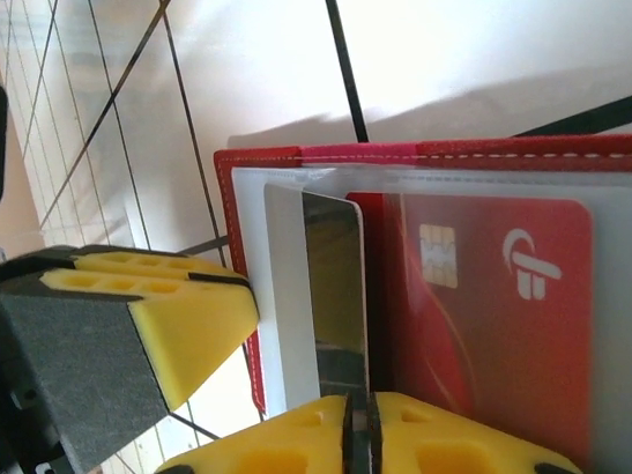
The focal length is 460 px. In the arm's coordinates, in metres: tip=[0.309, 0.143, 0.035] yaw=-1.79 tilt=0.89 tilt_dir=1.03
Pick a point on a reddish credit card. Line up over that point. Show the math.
Reddish credit card: pixel (489, 274)
Where the gripper would land: (441, 377)
Gap right in the picture ~ 0.024 m
Gap up in the picture ~ 0.034 m
Picture right, in the arm's axes = (cos(yaw), sin(yaw)) = (cos(-1.79), sin(-1.79)) = (-0.217, -0.976)
Picture up, in the arm's axes = (-sin(yaw), cos(yaw)) = (0.976, -0.217)
Move = gap right * picture right + gap up * picture up = 0.024 * (-0.217, -0.976) + 0.034 * (0.976, -0.217) = (0.028, -0.031) m
New position = tip + move = (0.309, 0.143) + (0.028, -0.031) = (0.337, 0.112) m
Distance to move = sqrt(0.028**2 + (-0.031)**2) = 0.042 m
Lined up before moving (within 0.02 m)? 0.042 >= 0.02, so no
